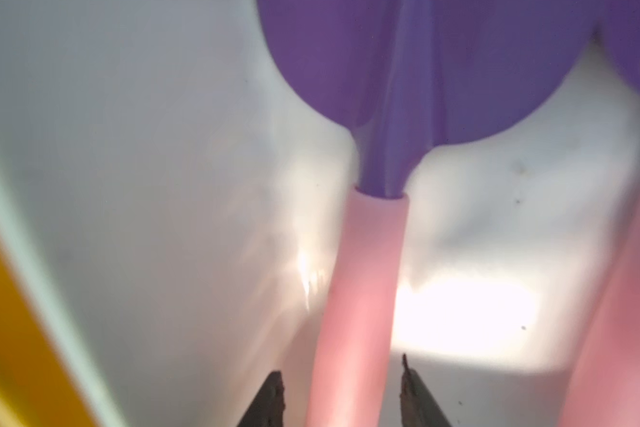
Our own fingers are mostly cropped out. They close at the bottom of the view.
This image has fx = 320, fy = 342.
| lateral correction for the purple shovel @ [423, 38] | right |
